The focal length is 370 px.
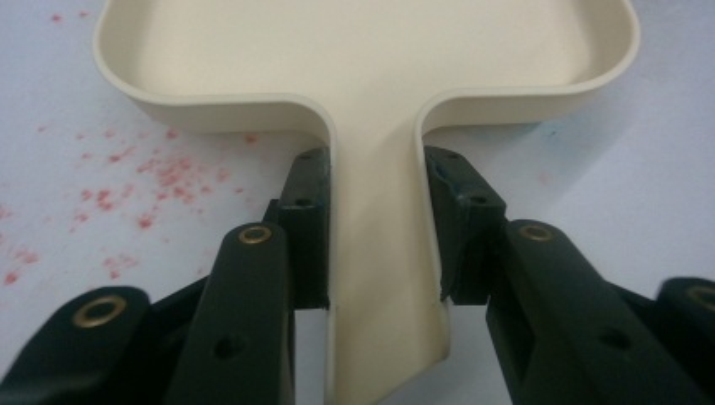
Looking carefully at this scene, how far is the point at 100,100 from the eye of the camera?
0.500 feet

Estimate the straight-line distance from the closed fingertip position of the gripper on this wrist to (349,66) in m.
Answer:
0.049

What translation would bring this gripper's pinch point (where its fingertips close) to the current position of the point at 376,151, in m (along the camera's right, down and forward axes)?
(0.001, -0.011, 0.006)

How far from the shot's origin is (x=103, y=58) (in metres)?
0.104

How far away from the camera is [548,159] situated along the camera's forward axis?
0.449ft

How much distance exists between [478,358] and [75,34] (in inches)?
8.34

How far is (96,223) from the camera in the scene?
0.460 ft

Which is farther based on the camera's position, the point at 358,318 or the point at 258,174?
the point at 258,174

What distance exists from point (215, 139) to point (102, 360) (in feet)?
0.363

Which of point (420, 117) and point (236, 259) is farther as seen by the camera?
point (420, 117)

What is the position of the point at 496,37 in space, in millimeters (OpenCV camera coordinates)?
(50, -59, 131)

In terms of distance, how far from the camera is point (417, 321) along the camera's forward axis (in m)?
0.095

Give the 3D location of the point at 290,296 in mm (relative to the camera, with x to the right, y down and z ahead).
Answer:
(-12, 17, 68)

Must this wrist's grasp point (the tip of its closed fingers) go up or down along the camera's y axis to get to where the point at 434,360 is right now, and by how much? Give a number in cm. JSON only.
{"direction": "down", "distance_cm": 4.4}

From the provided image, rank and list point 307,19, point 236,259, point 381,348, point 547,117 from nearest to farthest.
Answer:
point 236,259, point 381,348, point 547,117, point 307,19

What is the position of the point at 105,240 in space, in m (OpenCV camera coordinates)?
(-0.096, 0.014, 0.139)

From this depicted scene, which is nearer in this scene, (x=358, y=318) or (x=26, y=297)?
(x=358, y=318)

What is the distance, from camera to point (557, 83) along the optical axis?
0.125m

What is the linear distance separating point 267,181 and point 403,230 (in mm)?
63

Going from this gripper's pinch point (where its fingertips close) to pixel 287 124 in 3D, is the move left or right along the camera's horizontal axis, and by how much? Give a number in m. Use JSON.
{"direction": "left", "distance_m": 0.027}

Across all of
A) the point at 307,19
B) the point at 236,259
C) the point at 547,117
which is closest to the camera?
the point at 236,259

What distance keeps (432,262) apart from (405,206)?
20 millimetres

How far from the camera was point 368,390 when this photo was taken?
0.301ft

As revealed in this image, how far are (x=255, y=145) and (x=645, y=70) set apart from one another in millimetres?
157

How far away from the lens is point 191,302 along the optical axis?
68 millimetres

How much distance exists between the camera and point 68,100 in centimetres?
15.3

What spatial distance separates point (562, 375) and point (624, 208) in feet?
0.352
